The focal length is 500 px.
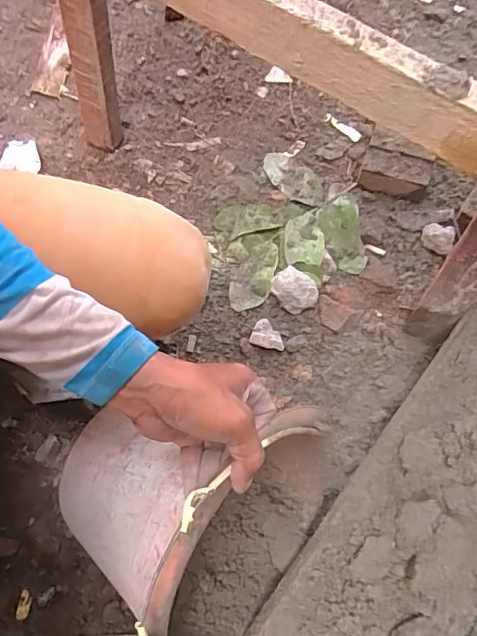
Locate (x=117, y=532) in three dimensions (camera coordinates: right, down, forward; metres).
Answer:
(-0.105, 0.188, 0.414)

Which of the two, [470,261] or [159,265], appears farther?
[470,261]

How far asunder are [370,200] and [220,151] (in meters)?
0.248

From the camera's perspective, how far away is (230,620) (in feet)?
1.669

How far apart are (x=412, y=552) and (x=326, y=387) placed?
233mm

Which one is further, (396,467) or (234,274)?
(234,274)

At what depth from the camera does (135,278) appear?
1.343 ft

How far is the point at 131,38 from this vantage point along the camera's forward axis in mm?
918

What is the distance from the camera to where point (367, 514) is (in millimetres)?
516

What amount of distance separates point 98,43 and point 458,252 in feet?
1.681

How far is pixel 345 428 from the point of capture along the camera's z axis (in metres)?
0.650

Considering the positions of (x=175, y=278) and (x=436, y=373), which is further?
(x=436, y=373)

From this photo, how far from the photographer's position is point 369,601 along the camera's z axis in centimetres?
49.4

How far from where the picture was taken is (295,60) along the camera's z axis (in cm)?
47.9

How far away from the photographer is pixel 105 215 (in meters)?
0.417

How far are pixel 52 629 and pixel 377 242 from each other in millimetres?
683

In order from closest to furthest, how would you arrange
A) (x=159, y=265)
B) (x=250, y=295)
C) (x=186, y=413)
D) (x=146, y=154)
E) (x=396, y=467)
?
(x=186, y=413), (x=159, y=265), (x=396, y=467), (x=250, y=295), (x=146, y=154)

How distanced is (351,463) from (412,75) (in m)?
0.429

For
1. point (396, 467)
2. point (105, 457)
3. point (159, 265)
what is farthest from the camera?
point (396, 467)

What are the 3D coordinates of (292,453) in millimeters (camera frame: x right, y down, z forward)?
(60, 160, 573)

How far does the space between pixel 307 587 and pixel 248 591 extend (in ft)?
0.250

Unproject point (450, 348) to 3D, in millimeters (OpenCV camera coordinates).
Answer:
(237, 40, 588)

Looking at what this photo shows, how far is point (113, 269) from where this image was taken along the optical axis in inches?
16.09
